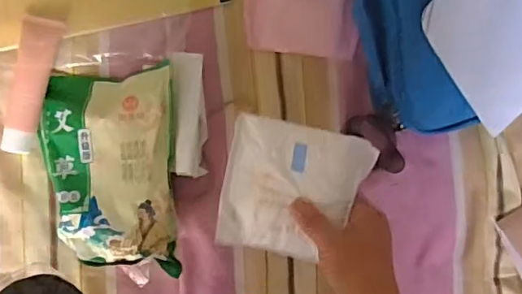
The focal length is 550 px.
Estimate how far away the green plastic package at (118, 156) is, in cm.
53.1
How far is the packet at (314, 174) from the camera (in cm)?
50.0
